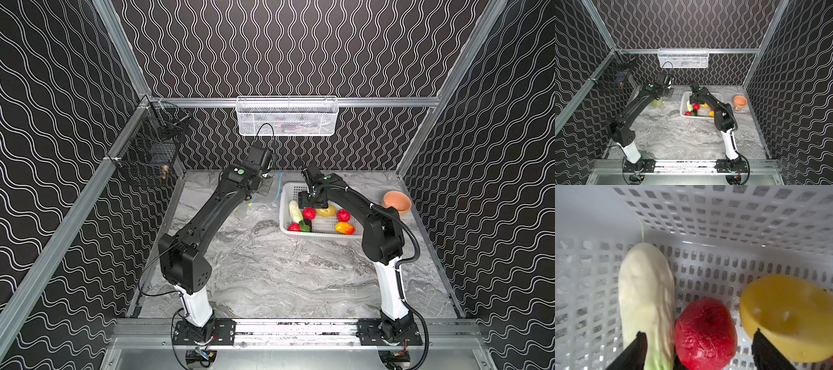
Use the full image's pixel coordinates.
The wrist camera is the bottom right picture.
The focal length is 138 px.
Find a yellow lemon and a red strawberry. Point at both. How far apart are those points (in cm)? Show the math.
Yellow lemon: at (794, 317), depth ≈ 10.4 cm
Red strawberry: at (705, 336), depth ≈ 10.8 cm
Difference in the image plane ≈ 6.9 cm
Depth difference = 10.8 - 10.4 = 0.4 cm
Straight-line distance = √(difference in the image plane² + depth difference²) = √(6.9² + 0.4²) = 6.9 cm
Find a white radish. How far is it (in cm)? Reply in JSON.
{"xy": [646, 295], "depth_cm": 12.1}
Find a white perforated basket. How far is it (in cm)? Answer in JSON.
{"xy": [573, 195], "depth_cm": 8.4}
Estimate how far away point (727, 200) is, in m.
0.077
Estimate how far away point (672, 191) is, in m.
0.079
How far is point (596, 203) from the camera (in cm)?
9.6
